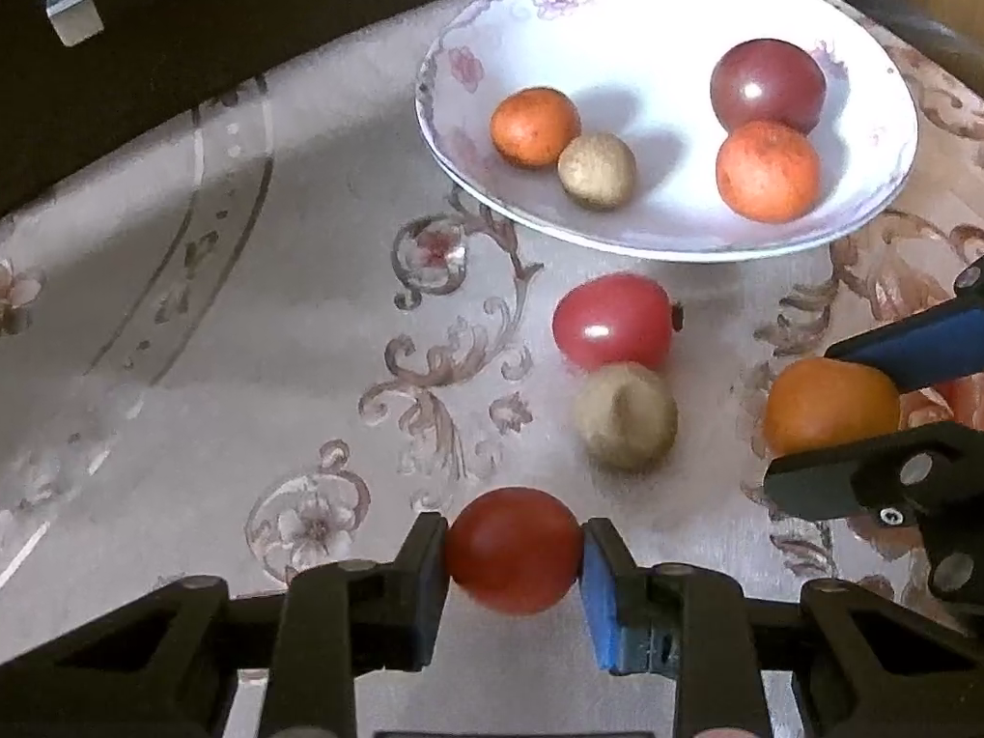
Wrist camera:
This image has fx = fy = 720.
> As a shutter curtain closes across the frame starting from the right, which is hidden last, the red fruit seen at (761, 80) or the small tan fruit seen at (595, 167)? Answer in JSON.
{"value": "the small tan fruit"}
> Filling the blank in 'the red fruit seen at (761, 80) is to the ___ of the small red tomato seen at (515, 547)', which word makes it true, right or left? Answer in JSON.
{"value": "right"}
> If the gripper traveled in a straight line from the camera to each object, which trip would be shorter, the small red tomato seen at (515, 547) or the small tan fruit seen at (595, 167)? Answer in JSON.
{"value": "the small red tomato"}
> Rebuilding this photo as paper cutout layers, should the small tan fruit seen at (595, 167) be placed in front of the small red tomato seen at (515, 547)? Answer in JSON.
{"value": "no"}
